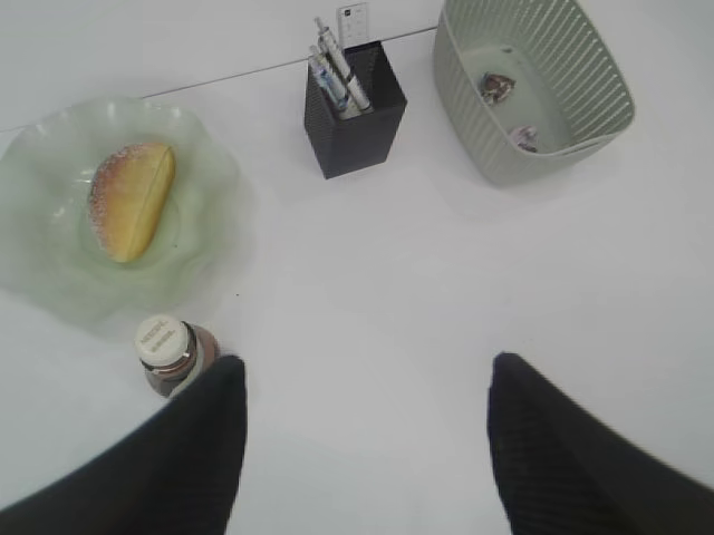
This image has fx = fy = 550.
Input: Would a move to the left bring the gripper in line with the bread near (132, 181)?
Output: Yes.
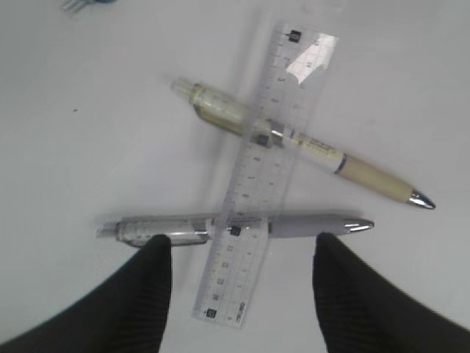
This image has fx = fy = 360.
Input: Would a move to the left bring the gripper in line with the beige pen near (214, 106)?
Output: Yes.
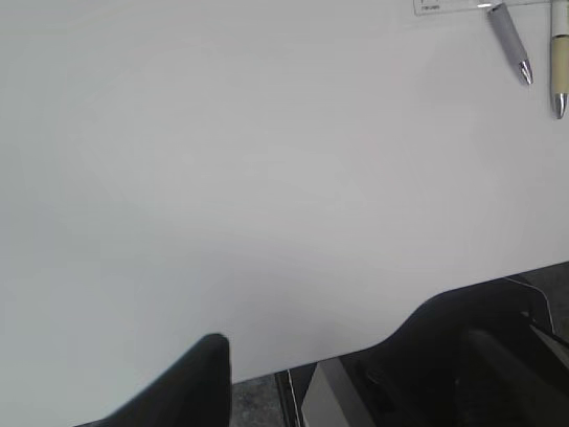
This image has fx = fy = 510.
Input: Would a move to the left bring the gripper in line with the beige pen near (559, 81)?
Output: No.
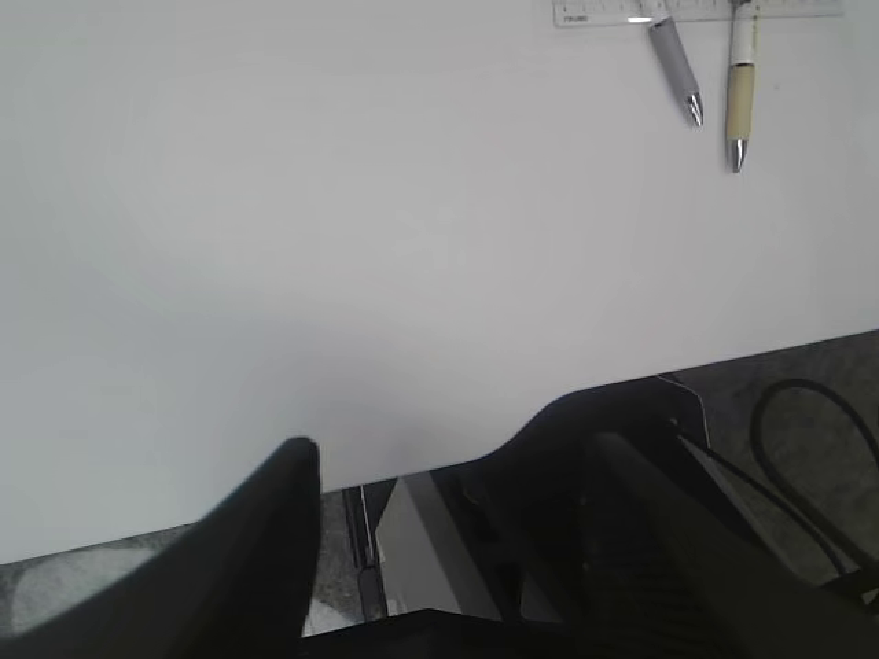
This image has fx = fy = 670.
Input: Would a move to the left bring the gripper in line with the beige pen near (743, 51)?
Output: No.
